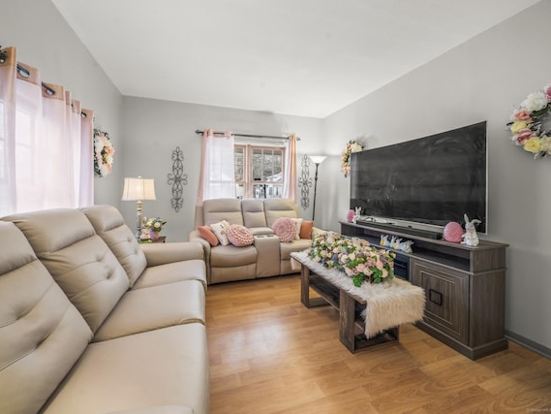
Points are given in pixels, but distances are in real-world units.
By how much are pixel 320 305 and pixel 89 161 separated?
2552mm

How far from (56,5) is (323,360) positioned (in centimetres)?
318

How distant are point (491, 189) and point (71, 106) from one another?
3.42 m

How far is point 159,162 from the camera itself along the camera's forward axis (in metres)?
3.64

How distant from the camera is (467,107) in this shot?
219cm

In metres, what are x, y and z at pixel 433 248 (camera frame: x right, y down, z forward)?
(1.46, 0.39, 2.28)

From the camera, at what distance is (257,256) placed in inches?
118

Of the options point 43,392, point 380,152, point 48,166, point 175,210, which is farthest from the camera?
point 175,210

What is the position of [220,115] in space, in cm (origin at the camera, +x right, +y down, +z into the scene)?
(-90, -147, 387)

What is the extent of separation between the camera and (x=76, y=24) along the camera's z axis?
194 cm

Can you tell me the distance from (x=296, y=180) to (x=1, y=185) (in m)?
3.63

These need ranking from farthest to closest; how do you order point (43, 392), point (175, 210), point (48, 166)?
point (175, 210) → point (48, 166) → point (43, 392)

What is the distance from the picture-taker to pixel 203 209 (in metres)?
3.48

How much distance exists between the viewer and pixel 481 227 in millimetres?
1863

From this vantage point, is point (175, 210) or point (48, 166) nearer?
point (48, 166)

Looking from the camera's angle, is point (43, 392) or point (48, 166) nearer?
point (43, 392)

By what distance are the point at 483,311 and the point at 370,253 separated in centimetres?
84

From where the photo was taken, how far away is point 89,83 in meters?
2.35

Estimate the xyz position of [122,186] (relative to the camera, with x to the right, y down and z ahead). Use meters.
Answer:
(-2.26, -0.30, 3.47)

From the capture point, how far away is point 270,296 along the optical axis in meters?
2.60

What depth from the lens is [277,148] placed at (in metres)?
4.33

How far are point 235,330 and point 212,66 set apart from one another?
265cm

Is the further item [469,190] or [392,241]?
[392,241]
